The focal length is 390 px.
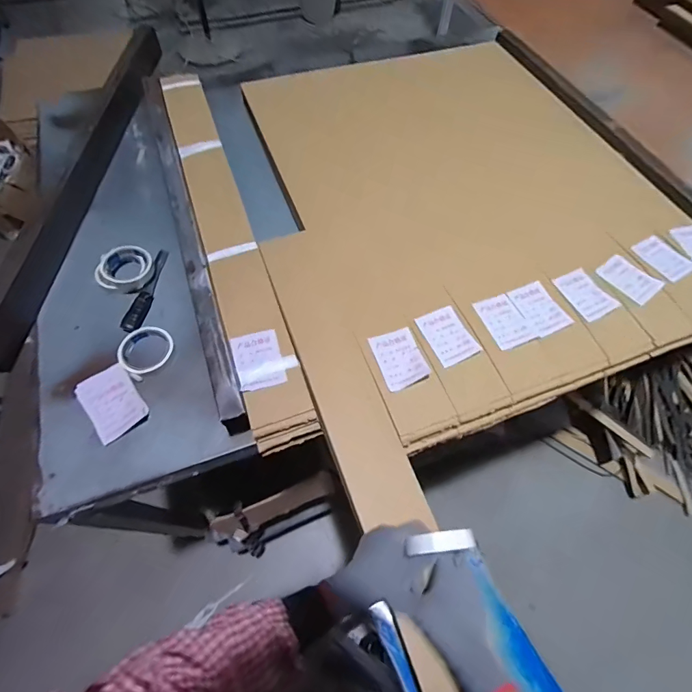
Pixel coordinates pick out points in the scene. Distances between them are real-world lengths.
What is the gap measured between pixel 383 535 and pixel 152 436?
0.398 metres

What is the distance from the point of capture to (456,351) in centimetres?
65.8

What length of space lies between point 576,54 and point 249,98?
125.4 cm

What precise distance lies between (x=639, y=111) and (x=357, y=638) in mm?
1907

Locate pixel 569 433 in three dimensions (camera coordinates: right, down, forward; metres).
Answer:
(0.835, 0.325, 1.448)

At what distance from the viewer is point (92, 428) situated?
64.4cm

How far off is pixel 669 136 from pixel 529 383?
136.2 centimetres

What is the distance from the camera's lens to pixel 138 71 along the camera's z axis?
1133 millimetres

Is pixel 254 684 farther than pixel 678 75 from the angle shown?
No

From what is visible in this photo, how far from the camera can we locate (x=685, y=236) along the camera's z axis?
80.1 cm

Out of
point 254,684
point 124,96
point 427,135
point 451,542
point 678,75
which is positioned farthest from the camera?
point 678,75

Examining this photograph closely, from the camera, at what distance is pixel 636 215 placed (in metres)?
0.840

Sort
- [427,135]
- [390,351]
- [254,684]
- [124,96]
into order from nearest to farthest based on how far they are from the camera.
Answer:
[254,684] → [390,351] → [427,135] → [124,96]

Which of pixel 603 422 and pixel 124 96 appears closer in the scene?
pixel 124 96

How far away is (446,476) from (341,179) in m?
1.141

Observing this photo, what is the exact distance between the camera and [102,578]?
1274mm

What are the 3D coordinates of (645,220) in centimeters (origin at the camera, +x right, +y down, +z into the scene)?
(64.2, -26.9, 83.1)

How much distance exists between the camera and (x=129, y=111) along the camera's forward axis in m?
1.064

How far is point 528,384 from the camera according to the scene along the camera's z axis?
25.21 inches

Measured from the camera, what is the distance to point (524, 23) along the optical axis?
144.8 cm

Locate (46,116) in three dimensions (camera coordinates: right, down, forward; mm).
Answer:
(-868, -664, 1125)

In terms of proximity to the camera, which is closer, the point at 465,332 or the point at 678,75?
the point at 465,332

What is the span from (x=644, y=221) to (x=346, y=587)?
0.920 m
